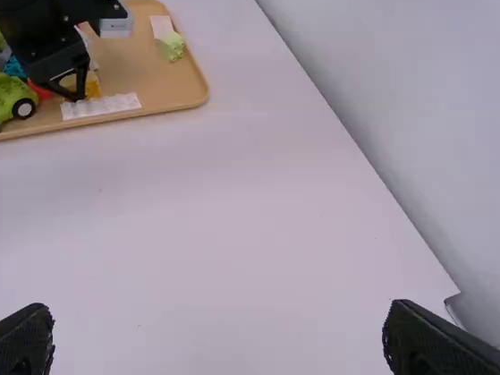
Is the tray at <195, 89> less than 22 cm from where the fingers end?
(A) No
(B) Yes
A
